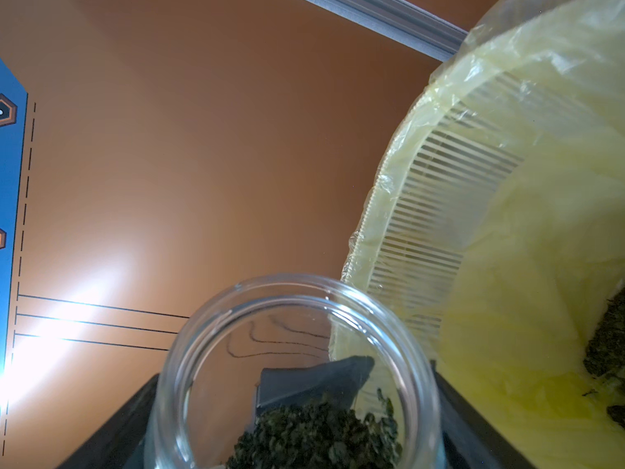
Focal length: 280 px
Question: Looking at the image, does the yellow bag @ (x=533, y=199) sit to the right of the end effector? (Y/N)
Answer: Y

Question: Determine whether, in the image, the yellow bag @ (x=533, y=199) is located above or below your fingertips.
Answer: above

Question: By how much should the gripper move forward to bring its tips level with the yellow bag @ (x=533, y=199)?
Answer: 15.5 centimetres

